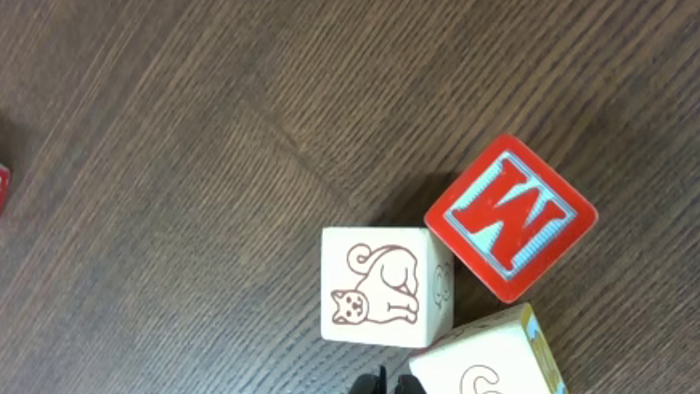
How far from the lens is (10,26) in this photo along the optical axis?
9.70 inches

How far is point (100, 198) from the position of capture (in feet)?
0.716

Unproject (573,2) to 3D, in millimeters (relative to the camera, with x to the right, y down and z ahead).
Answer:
(64, -56, 145)

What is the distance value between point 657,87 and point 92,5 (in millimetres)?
216

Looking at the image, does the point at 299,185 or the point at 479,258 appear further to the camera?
the point at 299,185

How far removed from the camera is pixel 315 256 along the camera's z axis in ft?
0.577

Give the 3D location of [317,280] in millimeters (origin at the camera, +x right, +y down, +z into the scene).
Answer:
(-11, 28, 175)

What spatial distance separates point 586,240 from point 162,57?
6.58 inches

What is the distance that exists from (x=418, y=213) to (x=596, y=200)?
52mm

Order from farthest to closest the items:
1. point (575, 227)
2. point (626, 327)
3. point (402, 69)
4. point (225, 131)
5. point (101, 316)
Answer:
point (101, 316) → point (225, 131) → point (402, 69) → point (626, 327) → point (575, 227)

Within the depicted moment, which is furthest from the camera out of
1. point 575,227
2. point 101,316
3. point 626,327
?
point 101,316

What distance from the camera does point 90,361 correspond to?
21.7 centimetres

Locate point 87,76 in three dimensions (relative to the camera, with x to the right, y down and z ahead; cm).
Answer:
(-10.8, -5.0, 22.4)

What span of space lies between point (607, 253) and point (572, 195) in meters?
0.034

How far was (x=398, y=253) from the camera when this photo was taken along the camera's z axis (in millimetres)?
132

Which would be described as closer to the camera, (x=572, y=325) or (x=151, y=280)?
(x=572, y=325)

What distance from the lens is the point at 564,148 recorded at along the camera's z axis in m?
0.144

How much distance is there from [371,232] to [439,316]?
0.099 feet

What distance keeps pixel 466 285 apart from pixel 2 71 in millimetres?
229

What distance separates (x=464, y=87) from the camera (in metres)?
0.157

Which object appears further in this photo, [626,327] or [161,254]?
[161,254]

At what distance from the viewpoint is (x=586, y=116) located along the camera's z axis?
14.2cm

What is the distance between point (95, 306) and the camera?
0.712 feet
